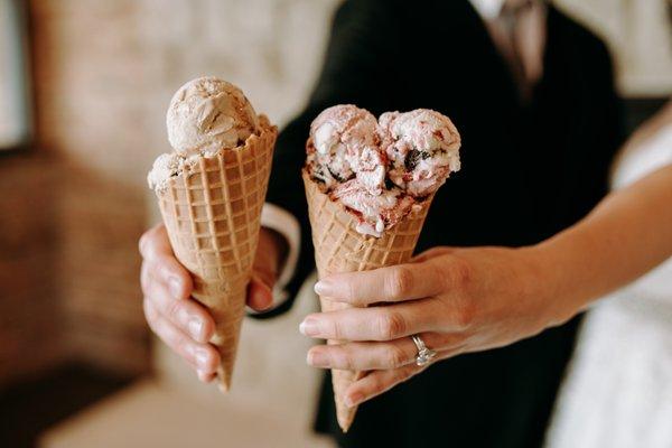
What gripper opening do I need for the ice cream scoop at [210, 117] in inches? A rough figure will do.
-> 2 inches.
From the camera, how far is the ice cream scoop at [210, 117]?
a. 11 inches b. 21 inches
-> b
